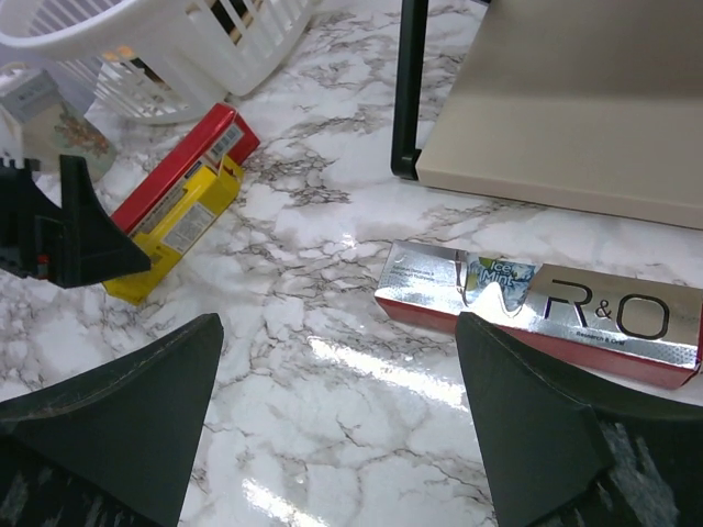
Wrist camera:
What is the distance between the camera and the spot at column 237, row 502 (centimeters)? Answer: Maybe 31.8 centimeters.
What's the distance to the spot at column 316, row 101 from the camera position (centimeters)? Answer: I'd say 48.4 centimeters.
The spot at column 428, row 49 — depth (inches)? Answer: Maybe 17.8 inches.
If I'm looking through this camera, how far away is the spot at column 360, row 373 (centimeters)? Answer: 32.6 centimeters, roughly.
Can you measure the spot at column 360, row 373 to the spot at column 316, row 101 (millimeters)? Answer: I get 313 millimeters.
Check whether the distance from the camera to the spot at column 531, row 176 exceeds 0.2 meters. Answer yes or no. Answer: Yes
